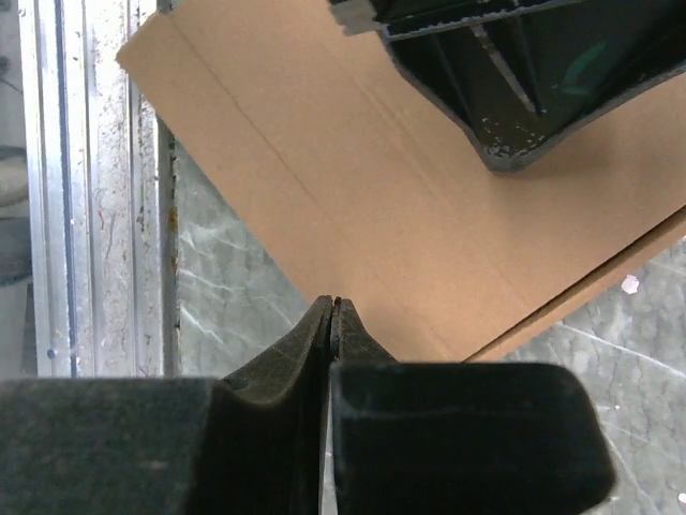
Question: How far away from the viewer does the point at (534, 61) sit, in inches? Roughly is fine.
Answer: about 4 in

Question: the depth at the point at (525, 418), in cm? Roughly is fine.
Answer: about 3 cm

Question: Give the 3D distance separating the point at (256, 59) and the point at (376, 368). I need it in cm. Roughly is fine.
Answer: about 17 cm

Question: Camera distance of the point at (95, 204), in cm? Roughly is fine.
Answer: about 24 cm

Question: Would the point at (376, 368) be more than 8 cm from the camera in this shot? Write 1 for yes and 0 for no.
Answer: 0

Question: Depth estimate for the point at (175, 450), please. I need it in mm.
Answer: about 31 mm

